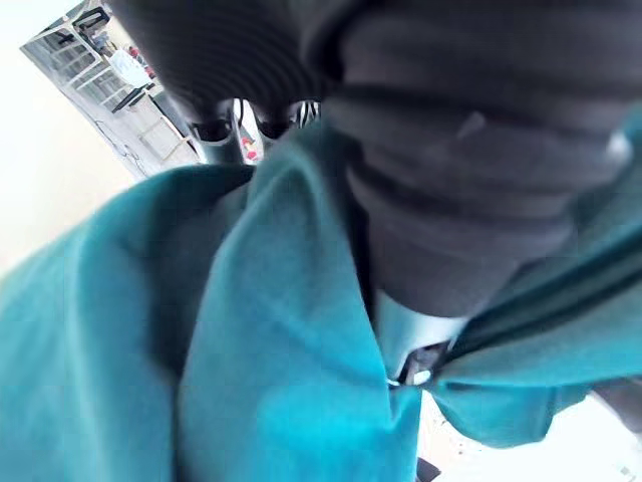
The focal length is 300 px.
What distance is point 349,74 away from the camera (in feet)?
0.15

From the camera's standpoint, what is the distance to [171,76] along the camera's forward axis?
6.0 centimetres

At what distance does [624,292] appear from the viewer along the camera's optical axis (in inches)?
2.83

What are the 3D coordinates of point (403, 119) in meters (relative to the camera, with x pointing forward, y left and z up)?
(0.044, -0.011, 0.019)

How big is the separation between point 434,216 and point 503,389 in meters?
0.07

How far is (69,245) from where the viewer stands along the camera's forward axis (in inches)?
3.00

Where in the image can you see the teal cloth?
(202, 342)

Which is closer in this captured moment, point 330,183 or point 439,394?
point 330,183

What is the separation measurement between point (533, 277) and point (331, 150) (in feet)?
0.17

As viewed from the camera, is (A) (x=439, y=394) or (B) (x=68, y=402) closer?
(B) (x=68, y=402)

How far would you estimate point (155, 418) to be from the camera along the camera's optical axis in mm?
61

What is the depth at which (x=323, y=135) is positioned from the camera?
0.07m

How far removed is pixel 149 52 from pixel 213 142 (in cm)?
4.5

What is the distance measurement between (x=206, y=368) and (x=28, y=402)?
36mm

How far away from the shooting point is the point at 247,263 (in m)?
0.07

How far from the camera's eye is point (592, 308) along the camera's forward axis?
0.07m

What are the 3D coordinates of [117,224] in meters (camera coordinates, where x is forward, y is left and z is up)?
(0.076, 0.052, 0.006)

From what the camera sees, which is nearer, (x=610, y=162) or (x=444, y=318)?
(x=610, y=162)
